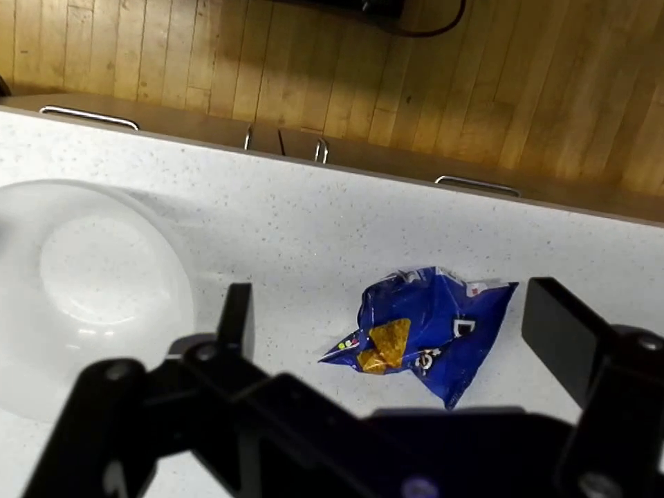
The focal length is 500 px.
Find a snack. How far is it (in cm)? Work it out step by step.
Pixel: (429, 315)
Edge pixels: (363, 301), (490, 348)
Apparent size = √((490 - 363)² + (348 - 301)²) = 135 px
Actual size ≈ 12.4 cm
Distance = focal length · actual size / apparent size = 500 · 12.4 / 135 = 45.9 cm
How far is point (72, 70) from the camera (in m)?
1.23
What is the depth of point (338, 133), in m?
1.30
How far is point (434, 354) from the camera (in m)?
0.45
